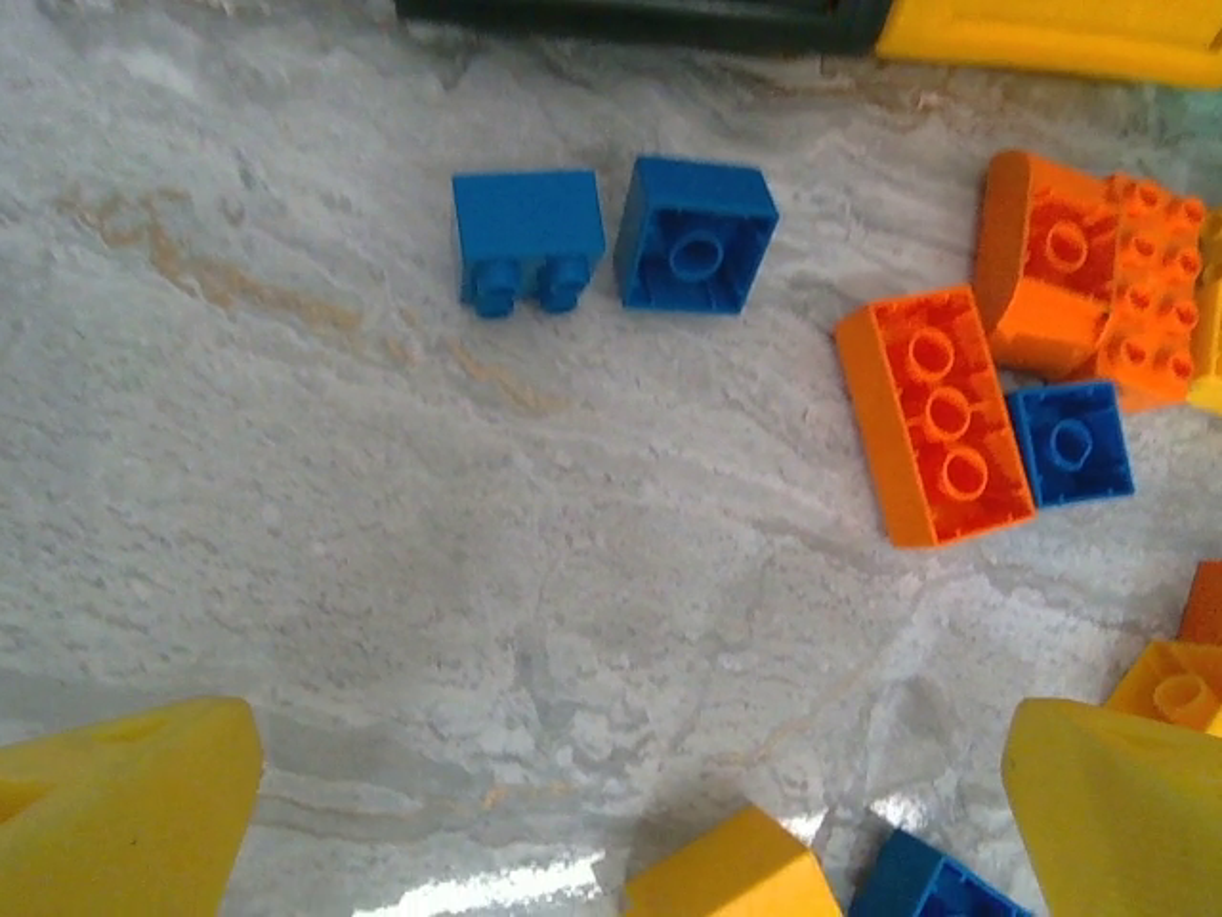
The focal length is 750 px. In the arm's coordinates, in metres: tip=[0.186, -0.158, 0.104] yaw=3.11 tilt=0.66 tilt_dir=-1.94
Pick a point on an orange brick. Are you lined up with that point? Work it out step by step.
Orange brick: at (936, 417)
Going straight down, the gripper lands at: (536, 667)
Offset right in the picture ≈ 0.101 m
Offset up in the picture ≈ 0.062 m
Picture right, in the arm's axes = (cos(yaw), sin(yaw)) = (cos(3.11), sin(3.11)) = (-1.000, 0.032)
Picture up, in the arm's axes = (-sin(yaw), cos(yaw)) = (-0.032, -1.000)
Move = offset right × picture right + offset up × picture up = 0.101 × (-1.000, 0.032) + 0.062 × (-0.032, -1.000) = (-0.103, -0.059) m
New position = tip + move = (0.186, -0.158) + (-0.103, -0.059) = (0.083, -0.217) m
Distance to move = √((-0.103)² + (-0.059)²) = 0.119 m
Lined up (within 0.02 m)? 0.119 ≥ 0.02, so no
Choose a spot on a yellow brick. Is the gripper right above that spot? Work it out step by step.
Yellow brick: at (732, 875)
Going straight down, the gripper lands at: (536, 667)
Offset right in the picture ≈ 0.041 m
Offset up in the picture ≈ -0.044 m
Picture right, in the arm's axes = (cos(yaw), sin(yaw)) = (cos(3.11), sin(3.11)) = (-1.000, 0.032)
Picture up, in the arm's axes = (-sin(yaw), cos(yaw)) = (-0.032, -1.000)
Move = offset right × picture right + offset up × picture up = 0.041 × (-1.000, 0.032) + (-0.044) × (-0.032, -1.000) = (-0.040, 0.045) m
New position = tip + move = (0.186, -0.158) + (-0.040, 0.045) = (0.146, -0.113) m
Distance to move = √((-0.040)² + 0.045²) = 0.060 m
Lined up (within 0.02 m)? 0.060 ≥ 0.02, so no
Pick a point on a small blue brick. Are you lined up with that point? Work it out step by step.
Small blue brick: at (1068, 442)
Going straight down, the gripper lands at: (536, 667)
Offset right in the picture ≈ 0.141 m
Offset up in the picture ≈ 0.057 m
Picture right, in the arm's axes = (cos(yaw), sin(yaw)) = (cos(3.11), sin(3.11)) = (-1.000, 0.032)
Picture up, in the arm's axes = (-sin(yaw), cos(yaw)) = (-0.032, -1.000)
Move = offset right × picture right + offset up × picture up = 0.141 × (-1.000, 0.032) + 0.057 × (-0.032, -1.000) = (-0.143, -0.052) m
New position = tip + move = (0.186, -0.158) + (-0.143, -0.052) = (0.043, -0.210) m
Distance to move = √((-0.143)² + (-0.052)²) = 0.152 m
Lined up (within 0.02 m)? 0.152 ≥ 0.02, so no
